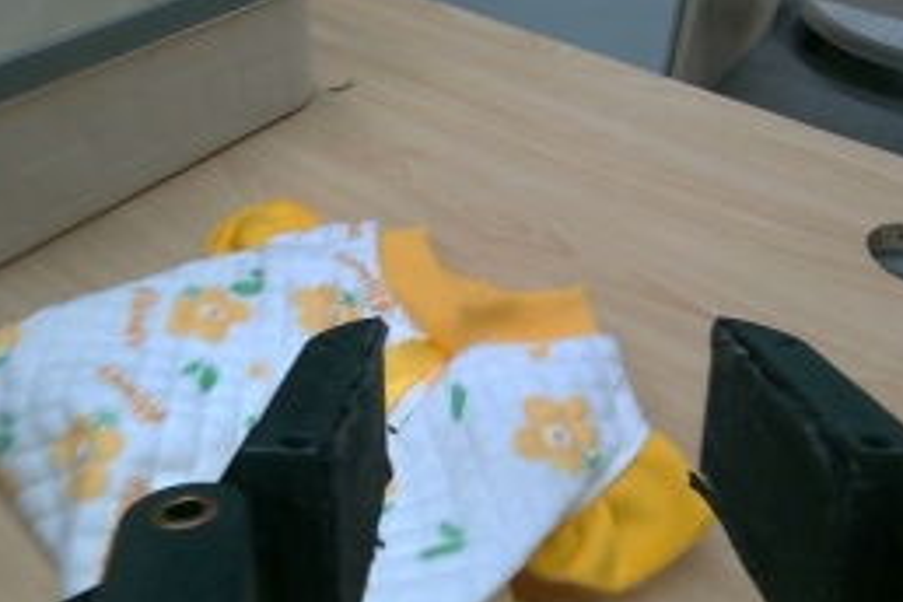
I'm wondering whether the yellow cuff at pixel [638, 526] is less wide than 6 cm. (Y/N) Y
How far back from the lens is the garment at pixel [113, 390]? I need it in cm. 24.2 cm, roughly.
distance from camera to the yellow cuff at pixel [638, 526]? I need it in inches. That's 9.4 in.
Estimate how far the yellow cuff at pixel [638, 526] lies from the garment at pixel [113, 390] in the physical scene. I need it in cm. About 17.2 cm.
